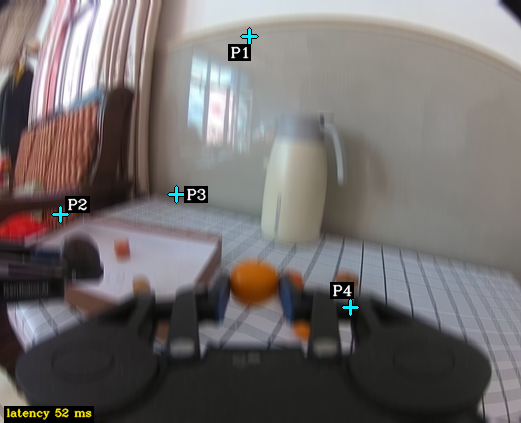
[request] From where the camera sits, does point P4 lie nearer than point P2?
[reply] Yes.
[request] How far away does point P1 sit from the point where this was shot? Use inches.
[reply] 21.1in.
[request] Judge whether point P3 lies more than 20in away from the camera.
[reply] Yes.
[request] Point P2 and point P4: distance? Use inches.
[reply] 38.7in.
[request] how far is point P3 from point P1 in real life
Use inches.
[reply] 21.7in.
